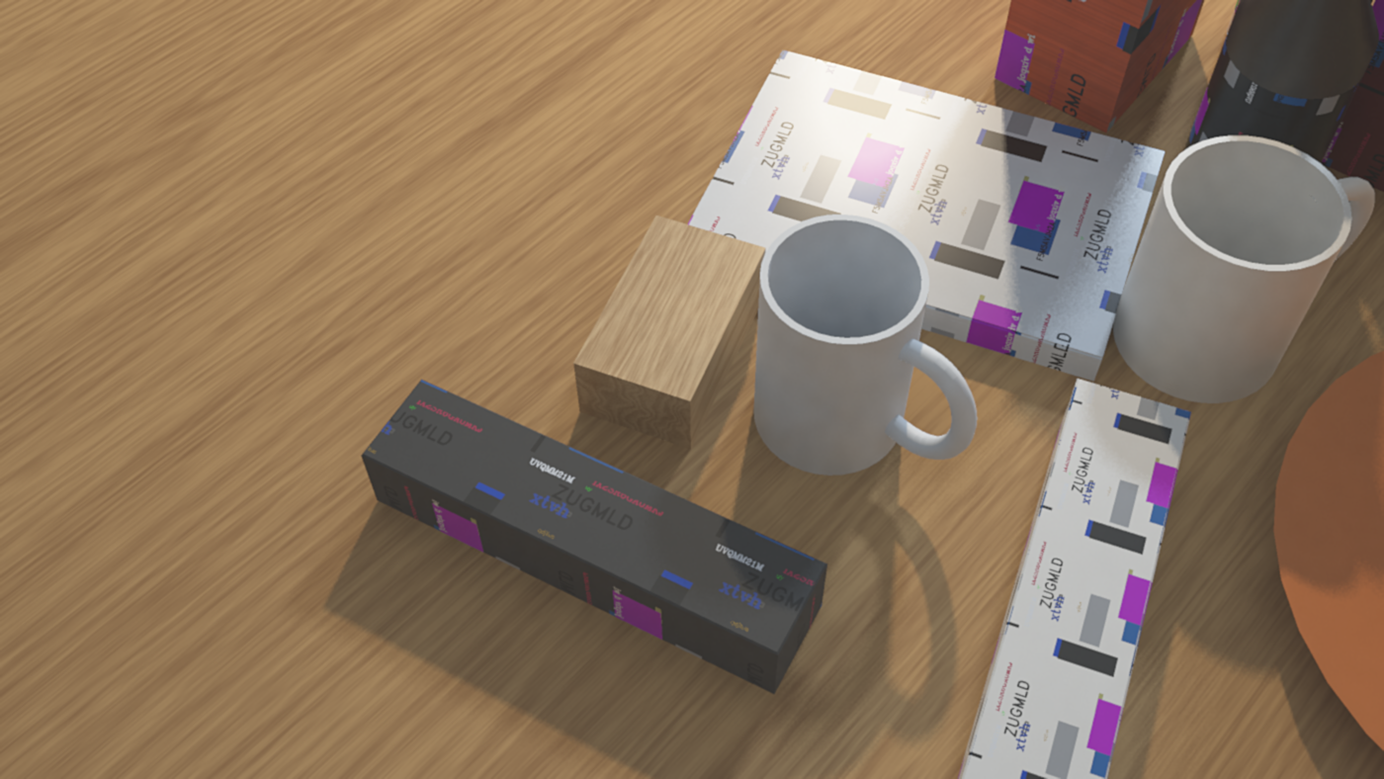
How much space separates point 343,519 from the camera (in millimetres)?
618

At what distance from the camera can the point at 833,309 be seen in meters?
0.637

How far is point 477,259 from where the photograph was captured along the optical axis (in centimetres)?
70.2

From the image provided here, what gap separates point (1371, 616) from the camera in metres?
0.577

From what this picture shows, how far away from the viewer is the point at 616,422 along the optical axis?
0.644m

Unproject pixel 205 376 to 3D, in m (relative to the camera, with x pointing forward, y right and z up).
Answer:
(0.663, -0.223, 0.006)

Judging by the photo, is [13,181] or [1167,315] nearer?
[1167,315]

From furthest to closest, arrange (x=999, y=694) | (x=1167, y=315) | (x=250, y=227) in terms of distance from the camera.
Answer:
(x=250, y=227)
(x=1167, y=315)
(x=999, y=694)

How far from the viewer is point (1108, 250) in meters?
0.679

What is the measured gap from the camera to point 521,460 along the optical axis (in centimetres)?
59.0

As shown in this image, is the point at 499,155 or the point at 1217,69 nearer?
the point at 1217,69

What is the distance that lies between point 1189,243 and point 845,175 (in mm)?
182

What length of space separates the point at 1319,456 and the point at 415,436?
379 millimetres

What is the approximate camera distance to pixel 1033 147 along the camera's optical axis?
0.719m

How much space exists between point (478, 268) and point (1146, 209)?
1.058 ft

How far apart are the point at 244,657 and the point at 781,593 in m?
0.218

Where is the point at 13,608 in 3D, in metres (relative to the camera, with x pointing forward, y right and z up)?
(0.594, -0.279, -0.090)
